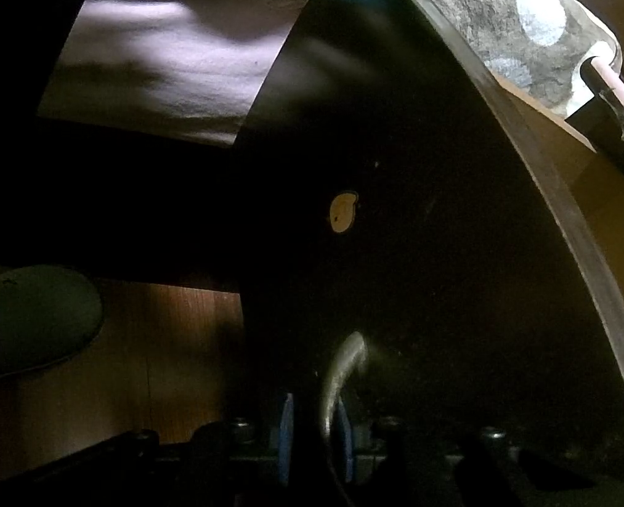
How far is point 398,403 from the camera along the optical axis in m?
0.14

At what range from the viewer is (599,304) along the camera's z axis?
86 millimetres

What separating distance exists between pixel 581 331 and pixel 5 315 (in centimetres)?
41.7

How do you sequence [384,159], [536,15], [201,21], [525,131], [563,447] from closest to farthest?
[563,447] < [525,131] < [384,159] < [201,21] < [536,15]

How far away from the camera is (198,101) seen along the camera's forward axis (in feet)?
1.04

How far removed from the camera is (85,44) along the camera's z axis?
0.27m

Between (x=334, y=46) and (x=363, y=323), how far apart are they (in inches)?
5.05

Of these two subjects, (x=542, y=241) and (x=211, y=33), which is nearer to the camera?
(x=542, y=241)

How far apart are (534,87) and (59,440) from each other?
0.57 meters

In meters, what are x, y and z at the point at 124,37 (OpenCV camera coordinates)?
(-0.130, -0.153, 0.275)

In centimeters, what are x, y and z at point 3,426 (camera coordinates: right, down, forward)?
(-28.3, 15.0, 32.5)

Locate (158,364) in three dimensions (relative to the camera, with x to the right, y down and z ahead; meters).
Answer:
(-0.156, 0.110, 0.436)

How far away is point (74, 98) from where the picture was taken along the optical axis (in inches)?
11.63

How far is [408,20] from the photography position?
0.500 feet

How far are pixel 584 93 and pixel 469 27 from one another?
0.588ft

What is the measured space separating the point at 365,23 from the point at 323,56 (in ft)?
0.11

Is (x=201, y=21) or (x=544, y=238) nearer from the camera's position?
(x=544, y=238)

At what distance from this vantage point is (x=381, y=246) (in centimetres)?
15.7

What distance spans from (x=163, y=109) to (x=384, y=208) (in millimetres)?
229

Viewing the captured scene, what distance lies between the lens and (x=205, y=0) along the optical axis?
0.27m

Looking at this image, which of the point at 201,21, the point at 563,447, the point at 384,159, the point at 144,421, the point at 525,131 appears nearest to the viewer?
the point at 563,447

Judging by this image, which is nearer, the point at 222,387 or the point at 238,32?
the point at 238,32

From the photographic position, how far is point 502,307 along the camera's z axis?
0.358 feet
